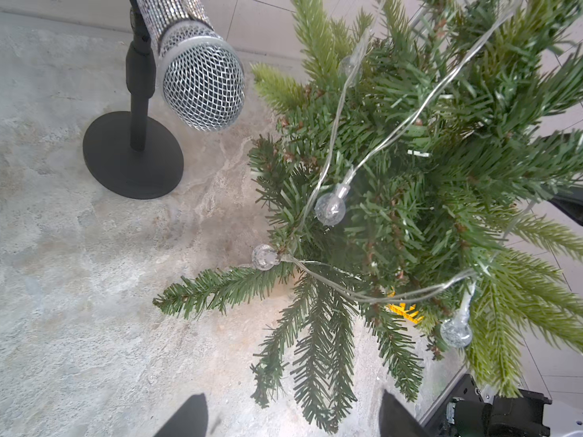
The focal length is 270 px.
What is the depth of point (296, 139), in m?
0.169
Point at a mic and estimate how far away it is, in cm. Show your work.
Location: (200, 72)
Edges: (157, 70), (234, 51)
Apparent size = √((234 − 157)² + (70 − 51)²) = 79 px
Physical size ≈ 4.4 cm
Depth = focal length × physical size ÷ apparent size = 270 × 4.4 ÷ 79 = 15.0 cm
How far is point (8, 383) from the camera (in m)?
0.237
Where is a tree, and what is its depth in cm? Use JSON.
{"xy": [436, 193], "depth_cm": 16.1}
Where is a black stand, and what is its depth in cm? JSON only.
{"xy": [131, 150], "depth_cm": 33.6}
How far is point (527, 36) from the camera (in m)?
0.132
